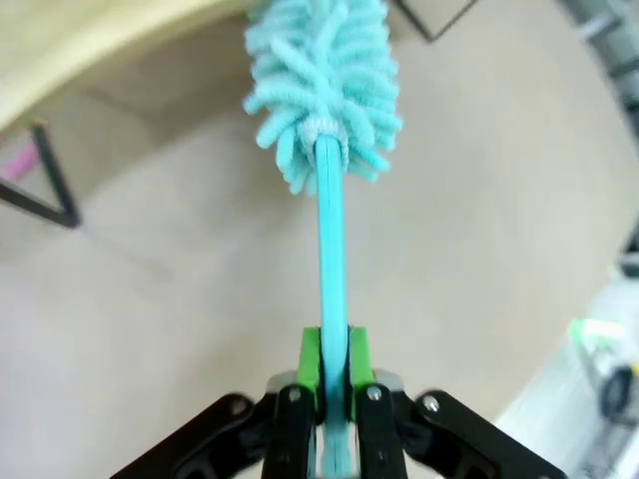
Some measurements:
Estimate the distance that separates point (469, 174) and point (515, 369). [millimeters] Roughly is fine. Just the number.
221

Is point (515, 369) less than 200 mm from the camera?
no

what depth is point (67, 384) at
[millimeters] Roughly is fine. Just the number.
223

